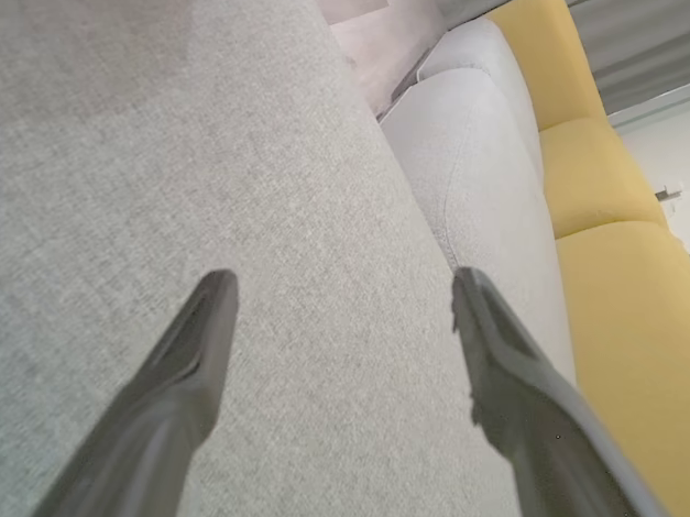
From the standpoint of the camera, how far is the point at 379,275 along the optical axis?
0.932 ft

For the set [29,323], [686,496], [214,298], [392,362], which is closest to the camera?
[214,298]

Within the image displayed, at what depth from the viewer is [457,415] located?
1.042ft

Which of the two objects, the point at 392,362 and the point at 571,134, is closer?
the point at 392,362

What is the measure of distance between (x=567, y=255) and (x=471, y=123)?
2.448ft

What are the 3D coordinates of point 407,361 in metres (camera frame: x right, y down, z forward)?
(0.033, 0.054, 0.283)

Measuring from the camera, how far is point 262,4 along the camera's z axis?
0.901ft

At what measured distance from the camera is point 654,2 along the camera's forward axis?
3.119 meters

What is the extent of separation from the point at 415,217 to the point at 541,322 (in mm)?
493

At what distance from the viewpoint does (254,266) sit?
0.647 feet

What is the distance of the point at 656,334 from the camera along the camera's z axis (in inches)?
45.08

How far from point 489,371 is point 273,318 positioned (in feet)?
0.407

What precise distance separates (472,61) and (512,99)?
0.172 metres

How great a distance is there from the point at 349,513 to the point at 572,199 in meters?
1.838

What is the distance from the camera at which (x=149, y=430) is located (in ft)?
0.235

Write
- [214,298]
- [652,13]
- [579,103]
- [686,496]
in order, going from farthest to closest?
[652,13], [579,103], [686,496], [214,298]

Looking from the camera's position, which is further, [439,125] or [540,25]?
[540,25]

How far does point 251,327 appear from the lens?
0.187m

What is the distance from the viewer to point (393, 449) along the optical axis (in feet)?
0.795

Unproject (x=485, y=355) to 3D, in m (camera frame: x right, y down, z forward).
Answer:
(0.022, 0.015, 0.084)

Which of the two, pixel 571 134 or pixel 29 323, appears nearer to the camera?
pixel 29 323

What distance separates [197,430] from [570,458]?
53 mm

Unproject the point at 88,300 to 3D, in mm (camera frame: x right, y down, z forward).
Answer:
(-66, 11, 139)
